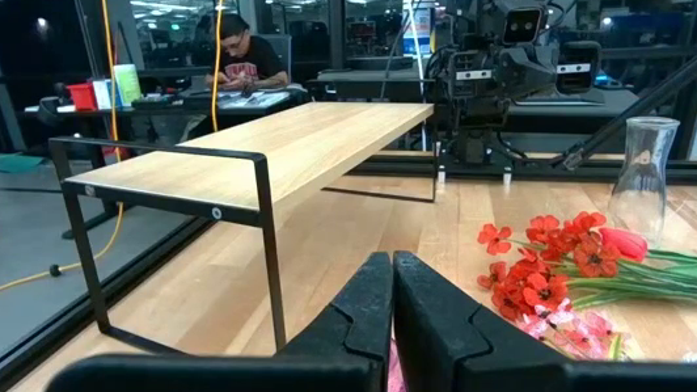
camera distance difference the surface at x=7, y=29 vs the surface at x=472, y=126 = 291 centimeters
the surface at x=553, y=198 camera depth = 65 centimeters
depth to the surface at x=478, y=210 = 62 centimeters
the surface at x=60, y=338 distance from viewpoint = 37 centimeters
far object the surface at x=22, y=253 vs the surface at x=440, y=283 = the surface at x=22, y=253
